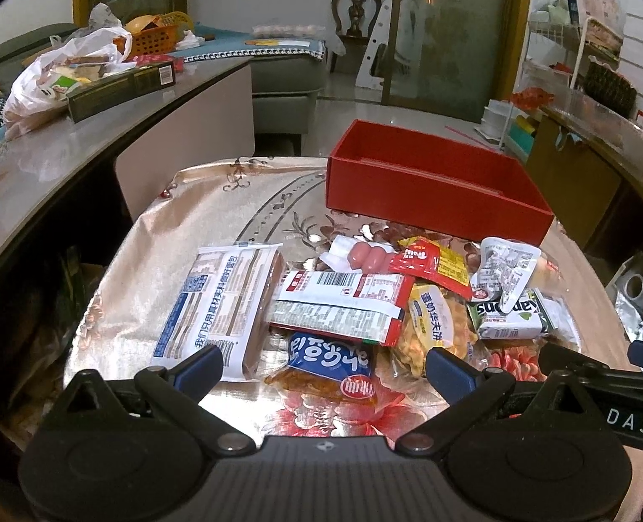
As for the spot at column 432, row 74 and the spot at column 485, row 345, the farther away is the spot at column 432, row 74.
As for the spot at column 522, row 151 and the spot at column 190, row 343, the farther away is the spot at column 522, row 151.
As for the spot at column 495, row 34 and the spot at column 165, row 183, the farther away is the spot at column 495, row 34.
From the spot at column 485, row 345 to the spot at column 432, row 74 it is 1.895 metres.
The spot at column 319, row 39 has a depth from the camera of 1.021 metres.
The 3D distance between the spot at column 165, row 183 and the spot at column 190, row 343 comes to 0.278 metres.
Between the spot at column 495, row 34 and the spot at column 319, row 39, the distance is 1.182 metres.
